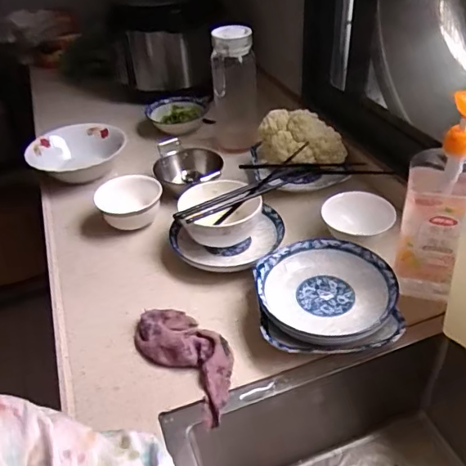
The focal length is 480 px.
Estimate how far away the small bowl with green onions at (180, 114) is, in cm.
111.8
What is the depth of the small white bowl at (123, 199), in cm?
83.3
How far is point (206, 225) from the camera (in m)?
0.741
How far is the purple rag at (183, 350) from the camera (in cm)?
60.5
